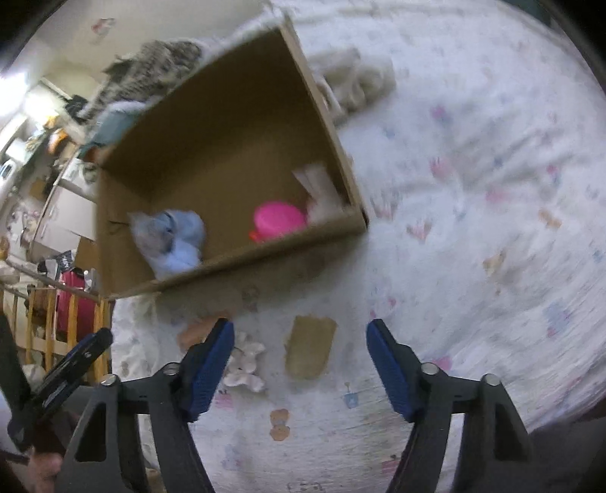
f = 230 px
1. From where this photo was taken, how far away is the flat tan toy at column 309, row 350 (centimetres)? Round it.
approximately 16 cm
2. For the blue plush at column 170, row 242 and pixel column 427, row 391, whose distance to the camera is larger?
the blue plush at column 170, row 242
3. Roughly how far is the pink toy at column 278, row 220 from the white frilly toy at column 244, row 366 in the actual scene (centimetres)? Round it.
approximately 12 cm
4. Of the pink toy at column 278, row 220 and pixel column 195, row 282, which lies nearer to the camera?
the pink toy at column 278, row 220
